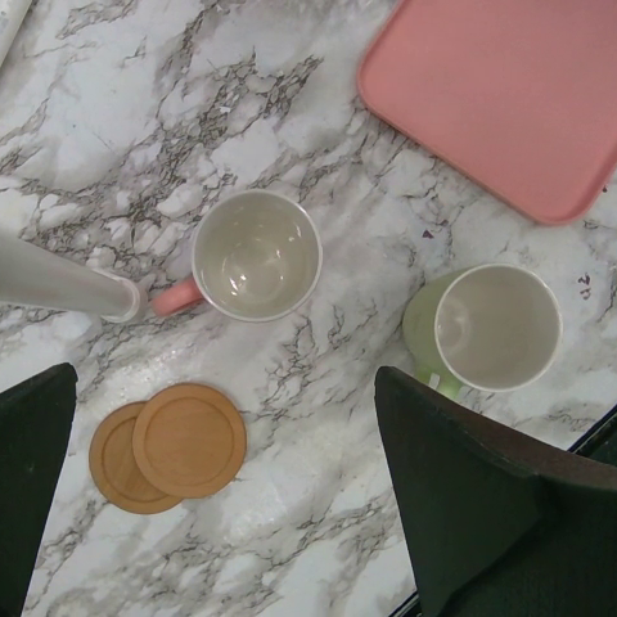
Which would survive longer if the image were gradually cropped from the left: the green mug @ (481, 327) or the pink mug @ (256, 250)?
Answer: The green mug.
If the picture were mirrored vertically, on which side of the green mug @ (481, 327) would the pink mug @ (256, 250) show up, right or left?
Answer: Left.
